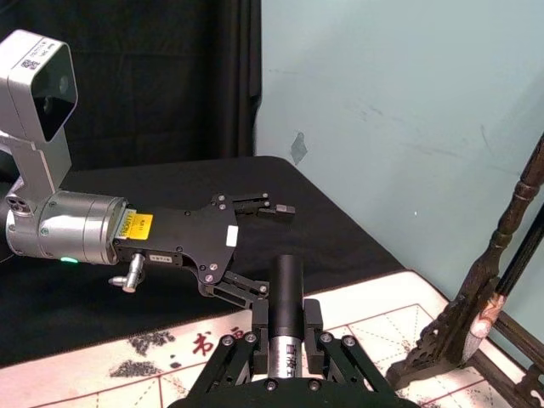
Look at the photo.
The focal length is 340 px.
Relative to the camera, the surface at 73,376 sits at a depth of 0.293 m.
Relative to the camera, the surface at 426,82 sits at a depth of 0.402 m.
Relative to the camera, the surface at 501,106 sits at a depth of 0.326 m.
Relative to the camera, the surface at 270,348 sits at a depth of 0.152 m.
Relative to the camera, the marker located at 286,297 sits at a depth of 0.162 m.
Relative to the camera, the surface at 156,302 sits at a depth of 0.373 m.
